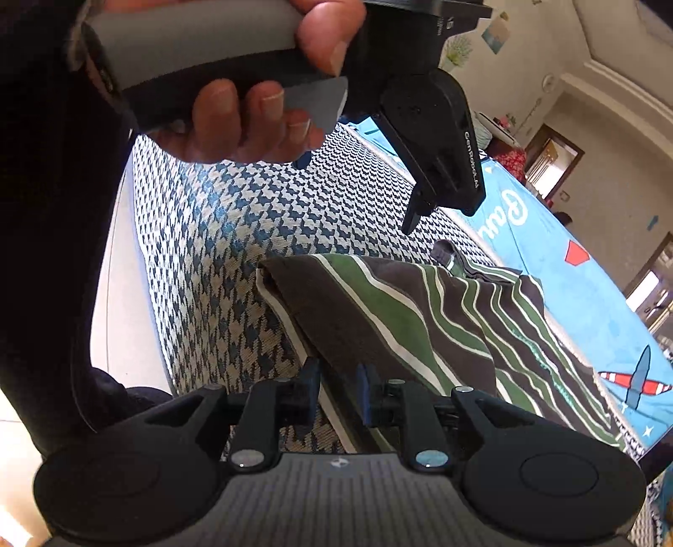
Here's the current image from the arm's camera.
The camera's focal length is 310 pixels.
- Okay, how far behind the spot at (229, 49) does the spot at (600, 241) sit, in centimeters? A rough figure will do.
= 300
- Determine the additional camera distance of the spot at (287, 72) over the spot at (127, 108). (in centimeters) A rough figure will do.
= 3
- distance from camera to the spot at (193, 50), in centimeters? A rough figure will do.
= 6
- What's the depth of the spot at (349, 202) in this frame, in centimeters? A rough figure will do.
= 39
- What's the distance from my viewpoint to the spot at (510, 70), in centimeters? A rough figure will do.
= 211
